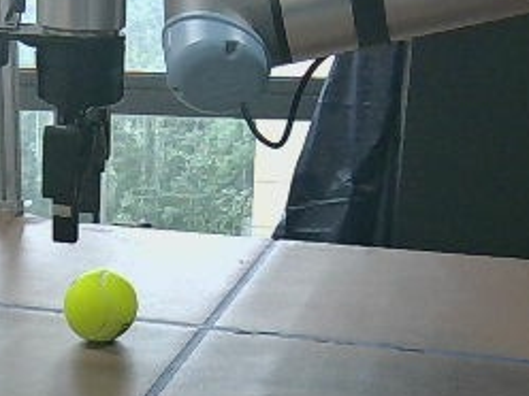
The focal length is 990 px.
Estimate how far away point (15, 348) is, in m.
0.906
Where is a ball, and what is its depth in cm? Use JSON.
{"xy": [101, 297], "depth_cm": 88.7}
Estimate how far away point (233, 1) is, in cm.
65.7
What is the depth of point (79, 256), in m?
1.229
